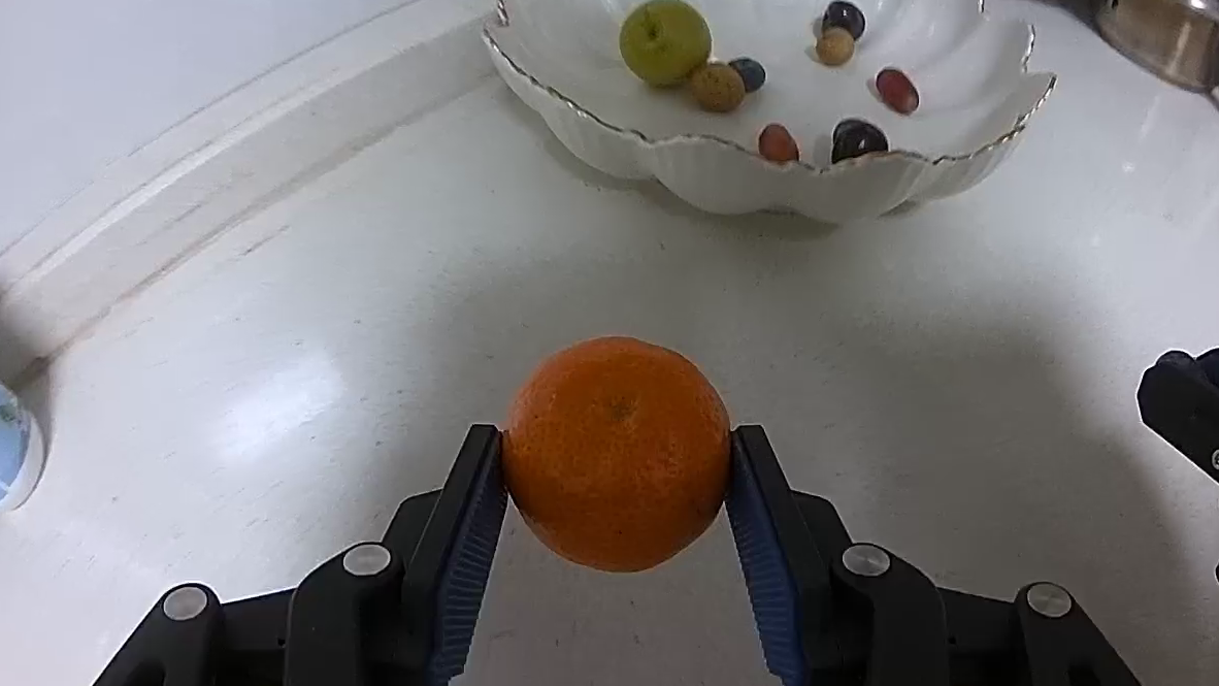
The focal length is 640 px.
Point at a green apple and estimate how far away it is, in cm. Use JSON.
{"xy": [664, 42], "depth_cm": 30.2}
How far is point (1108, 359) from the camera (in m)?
0.21
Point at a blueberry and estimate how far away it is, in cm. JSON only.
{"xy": [854, 135], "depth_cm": 26.7}
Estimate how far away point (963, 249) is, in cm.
25.8
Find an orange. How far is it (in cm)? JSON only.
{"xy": [619, 433], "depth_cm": 10.4}
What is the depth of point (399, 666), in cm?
6.3
